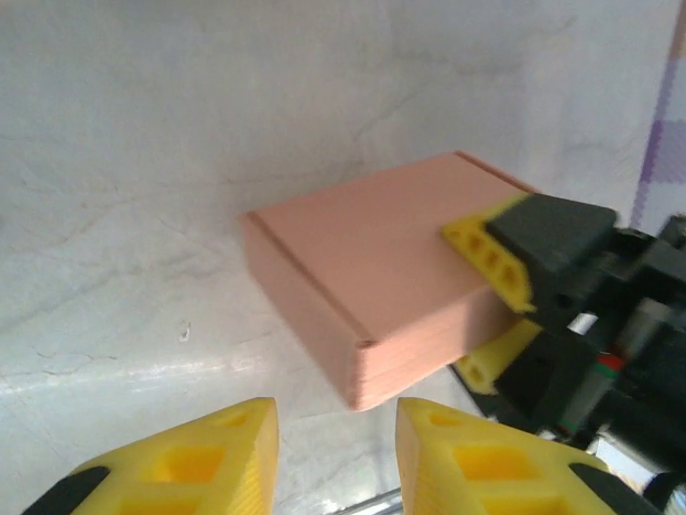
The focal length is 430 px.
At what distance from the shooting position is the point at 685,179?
0.612 meters

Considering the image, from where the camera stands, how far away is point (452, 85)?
0.340m

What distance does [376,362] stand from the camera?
6.12 inches

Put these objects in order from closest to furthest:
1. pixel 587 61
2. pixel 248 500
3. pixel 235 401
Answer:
pixel 248 500 → pixel 235 401 → pixel 587 61

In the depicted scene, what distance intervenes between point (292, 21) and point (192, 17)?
60 millimetres

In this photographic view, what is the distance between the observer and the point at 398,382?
0.171 m

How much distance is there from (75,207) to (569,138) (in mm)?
461

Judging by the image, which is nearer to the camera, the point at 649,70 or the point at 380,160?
the point at 380,160

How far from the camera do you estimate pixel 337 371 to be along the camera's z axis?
0.169 meters

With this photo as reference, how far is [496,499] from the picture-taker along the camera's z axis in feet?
0.190

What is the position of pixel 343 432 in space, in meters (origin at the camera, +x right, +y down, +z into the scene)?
(0.000, 0.138, 0.341)

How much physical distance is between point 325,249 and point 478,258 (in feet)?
0.213

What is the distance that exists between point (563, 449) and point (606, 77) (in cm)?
53.8

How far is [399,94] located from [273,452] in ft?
0.909

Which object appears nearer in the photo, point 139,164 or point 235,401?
point 139,164

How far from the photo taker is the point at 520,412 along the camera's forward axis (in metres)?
0.180

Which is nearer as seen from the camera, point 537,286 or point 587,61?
point 537,286

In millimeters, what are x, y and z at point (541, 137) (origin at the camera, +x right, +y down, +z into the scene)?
(195, -118, 428)

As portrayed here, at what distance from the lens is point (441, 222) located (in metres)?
0.209

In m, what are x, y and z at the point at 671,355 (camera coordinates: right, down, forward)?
(0.110, 0.033, 0.145)

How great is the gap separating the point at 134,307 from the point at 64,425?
0.069 m

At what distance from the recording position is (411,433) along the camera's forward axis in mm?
78

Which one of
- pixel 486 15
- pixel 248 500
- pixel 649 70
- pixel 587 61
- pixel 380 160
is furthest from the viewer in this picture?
pixel 649 70
